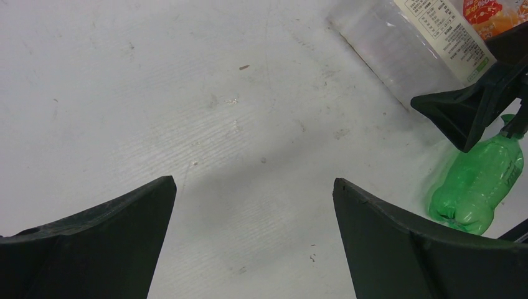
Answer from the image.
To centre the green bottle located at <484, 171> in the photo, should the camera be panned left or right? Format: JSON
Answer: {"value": "right"}
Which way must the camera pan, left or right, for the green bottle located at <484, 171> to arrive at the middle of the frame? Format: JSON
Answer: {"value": "right"}
